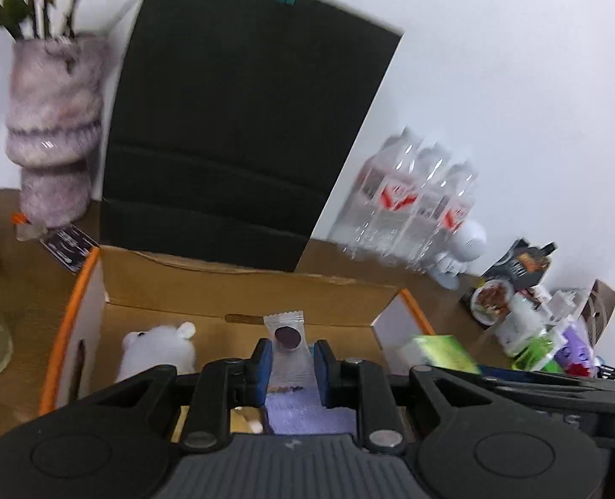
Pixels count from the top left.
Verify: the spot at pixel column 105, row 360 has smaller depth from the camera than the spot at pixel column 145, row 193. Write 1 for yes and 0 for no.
1
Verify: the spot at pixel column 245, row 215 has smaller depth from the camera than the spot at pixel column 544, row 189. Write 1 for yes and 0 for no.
1
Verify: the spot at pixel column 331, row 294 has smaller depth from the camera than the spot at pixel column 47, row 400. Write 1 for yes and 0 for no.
0
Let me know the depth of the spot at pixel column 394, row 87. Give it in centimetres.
39.7
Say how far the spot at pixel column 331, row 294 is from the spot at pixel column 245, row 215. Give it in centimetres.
13.0
